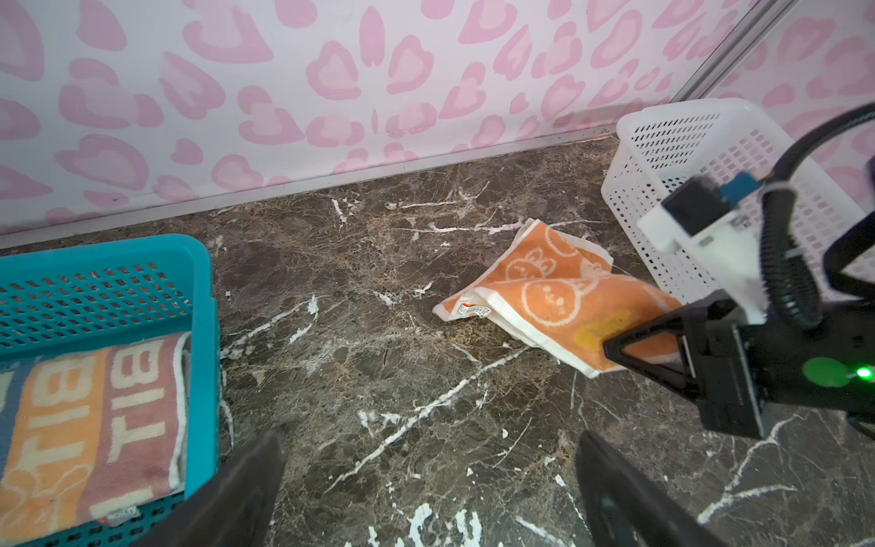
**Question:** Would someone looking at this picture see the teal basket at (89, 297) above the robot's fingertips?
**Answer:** yes

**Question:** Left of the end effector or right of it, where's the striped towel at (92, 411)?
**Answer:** left

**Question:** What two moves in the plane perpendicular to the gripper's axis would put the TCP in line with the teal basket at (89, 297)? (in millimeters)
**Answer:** 300 mm to the left / 54 mm down

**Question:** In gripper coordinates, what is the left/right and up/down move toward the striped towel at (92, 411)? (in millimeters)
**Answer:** 280 mm to the left / 126 mm down

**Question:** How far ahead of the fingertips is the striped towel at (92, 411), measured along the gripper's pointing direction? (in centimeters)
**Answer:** 12.5 cm

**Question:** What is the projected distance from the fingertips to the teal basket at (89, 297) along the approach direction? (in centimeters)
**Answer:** 18.0 cm

